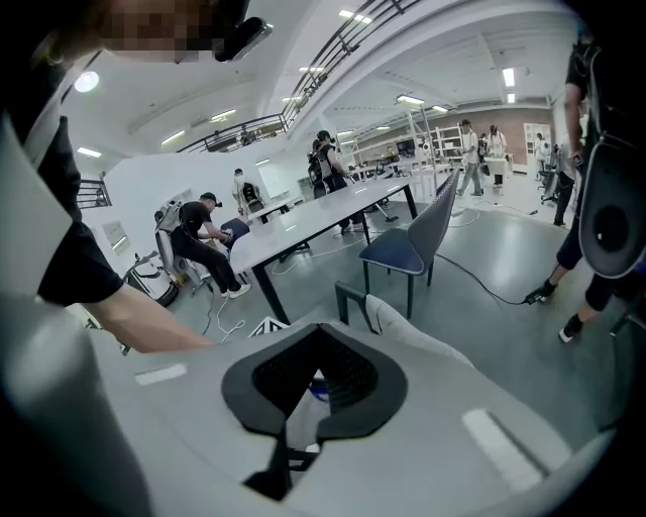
**Question:** Please tell me the depth of point <206, 175> as seen from the camera. Report lengths in m. Format: JSON
**Answer:** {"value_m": 2.74}

**Question:** Where in the image do you see the dark blue chair, and how far from the camera (in m)? Format: JSON
**Answer:** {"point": [408, 248], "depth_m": 0.75}

**Question:** Guess how far point <324, 245> is from the lens. Report lengths in m. Format: JSON
**Answer:** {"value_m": 2.04}

